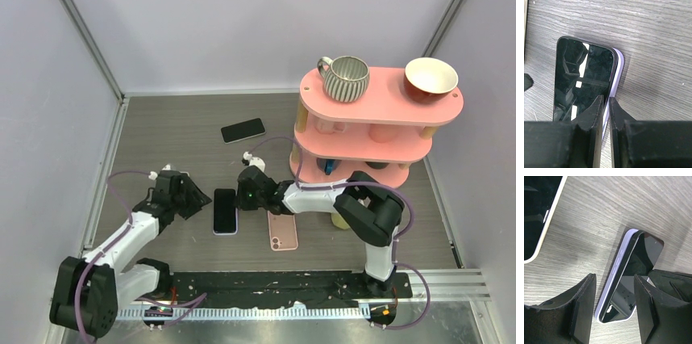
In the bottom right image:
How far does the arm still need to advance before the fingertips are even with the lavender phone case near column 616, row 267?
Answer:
That'd be 3.4 cm.
